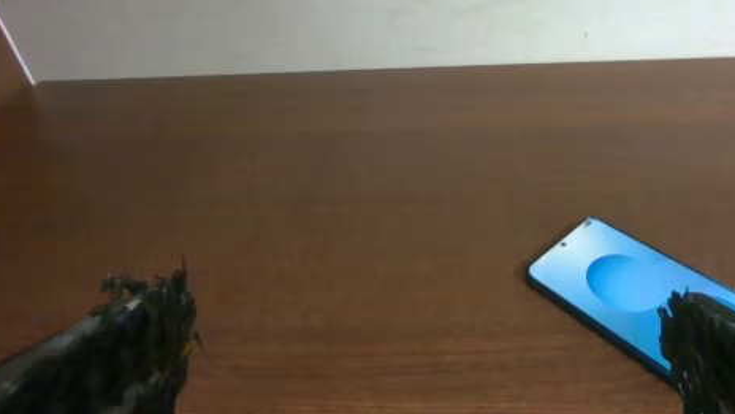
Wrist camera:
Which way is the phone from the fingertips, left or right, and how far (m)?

right: 0.10 meters

